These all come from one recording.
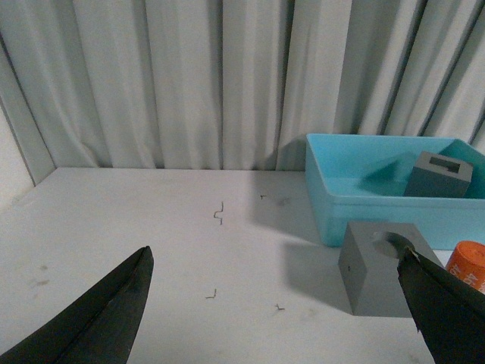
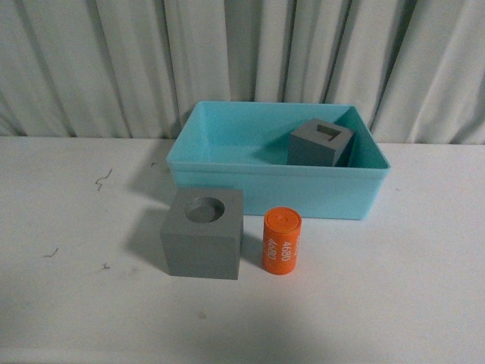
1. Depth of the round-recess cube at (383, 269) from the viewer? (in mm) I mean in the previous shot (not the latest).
approximately 332mm
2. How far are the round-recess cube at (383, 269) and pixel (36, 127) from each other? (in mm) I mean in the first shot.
approximately 690mm
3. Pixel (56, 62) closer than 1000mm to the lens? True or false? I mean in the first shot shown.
true
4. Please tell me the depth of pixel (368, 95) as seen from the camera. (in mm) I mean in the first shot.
approximately 593mm
